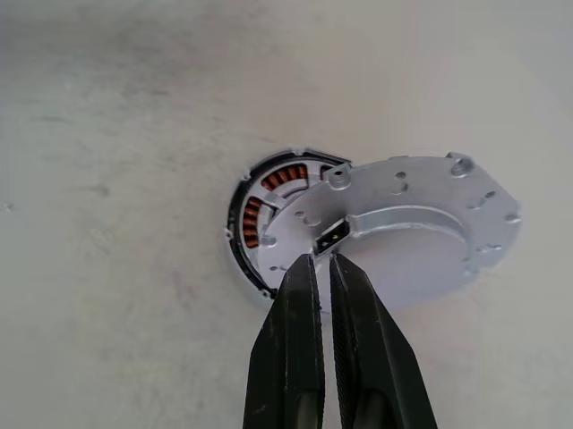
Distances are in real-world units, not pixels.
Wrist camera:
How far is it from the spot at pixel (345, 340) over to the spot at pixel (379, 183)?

50 millimetres

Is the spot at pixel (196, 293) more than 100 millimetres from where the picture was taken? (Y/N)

Y

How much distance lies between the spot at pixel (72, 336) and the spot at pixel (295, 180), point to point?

124 millimetres

